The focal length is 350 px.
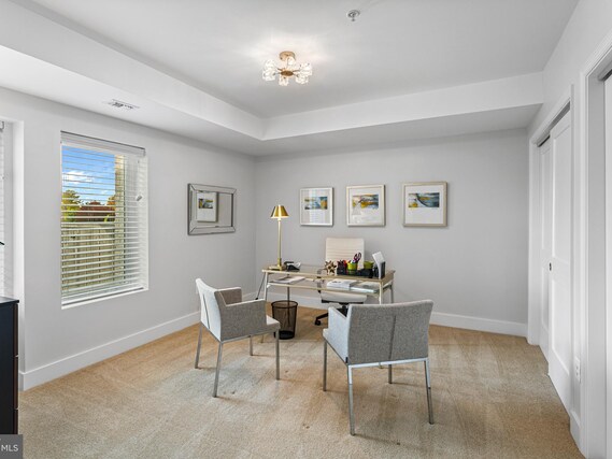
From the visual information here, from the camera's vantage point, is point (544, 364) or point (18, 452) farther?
point (544, 364)

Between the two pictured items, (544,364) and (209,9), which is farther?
(544,364)

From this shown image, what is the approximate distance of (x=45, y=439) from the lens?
211 centimetres

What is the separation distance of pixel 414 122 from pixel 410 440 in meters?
2.92

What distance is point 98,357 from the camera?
324cm

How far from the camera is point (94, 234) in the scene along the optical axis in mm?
3348

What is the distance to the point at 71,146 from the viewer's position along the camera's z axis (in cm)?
312

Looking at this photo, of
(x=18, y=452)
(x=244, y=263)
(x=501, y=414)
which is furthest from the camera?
(x=244, y=263)

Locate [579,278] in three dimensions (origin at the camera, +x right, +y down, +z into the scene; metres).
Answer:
(1.60, 0.29, 2.12)

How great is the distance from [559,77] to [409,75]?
113 cm

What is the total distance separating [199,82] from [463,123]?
2744 mm

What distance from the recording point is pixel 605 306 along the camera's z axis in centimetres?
195

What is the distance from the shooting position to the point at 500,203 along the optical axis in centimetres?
416

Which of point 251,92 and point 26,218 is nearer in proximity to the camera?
point 26,218

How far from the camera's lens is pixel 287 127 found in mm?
4369

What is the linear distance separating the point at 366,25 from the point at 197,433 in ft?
9.51

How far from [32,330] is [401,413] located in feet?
9.64

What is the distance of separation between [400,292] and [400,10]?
3.38 metres

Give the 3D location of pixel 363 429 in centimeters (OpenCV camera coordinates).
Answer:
(36, 129, 227)

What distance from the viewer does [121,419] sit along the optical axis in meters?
2.32

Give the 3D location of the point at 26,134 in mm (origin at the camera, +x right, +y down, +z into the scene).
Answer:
(-2235, -756, 2708)

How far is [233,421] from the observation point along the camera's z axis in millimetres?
2324

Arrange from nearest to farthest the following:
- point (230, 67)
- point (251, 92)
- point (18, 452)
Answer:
point (18, 452)
point (230, 67)
point (251, 92)
